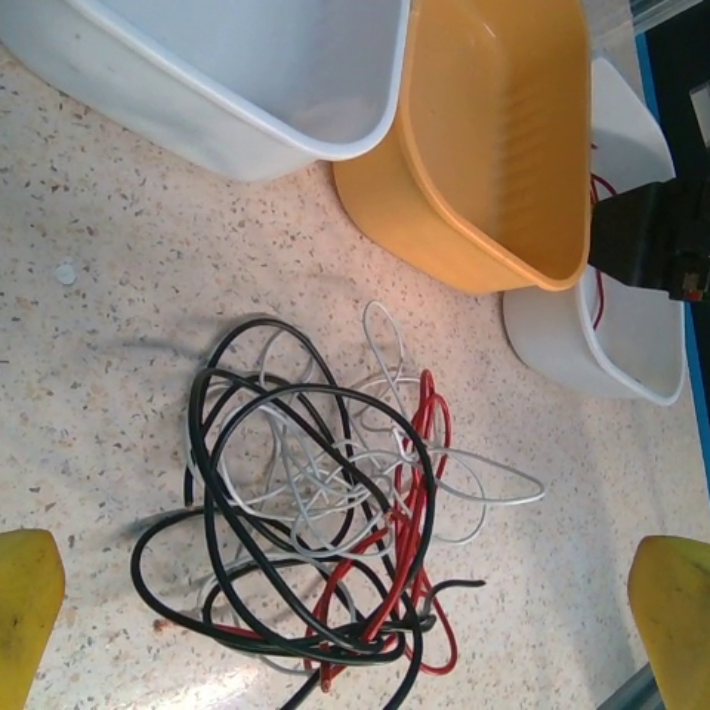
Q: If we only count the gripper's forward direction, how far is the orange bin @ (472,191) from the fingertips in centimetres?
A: 32.5 centimetres
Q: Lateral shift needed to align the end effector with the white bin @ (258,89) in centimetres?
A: 4.3 centimetres to the left
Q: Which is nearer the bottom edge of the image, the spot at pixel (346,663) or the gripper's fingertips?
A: the spot at pixel (346,663)
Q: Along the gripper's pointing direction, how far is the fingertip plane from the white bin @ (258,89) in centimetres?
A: 23.5 centimetres
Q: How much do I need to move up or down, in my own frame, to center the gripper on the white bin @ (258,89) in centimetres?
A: 6.1 centimetres up
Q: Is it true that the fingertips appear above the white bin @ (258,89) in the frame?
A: no
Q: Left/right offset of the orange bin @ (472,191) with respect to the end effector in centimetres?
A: 8.4 centimetres to the right
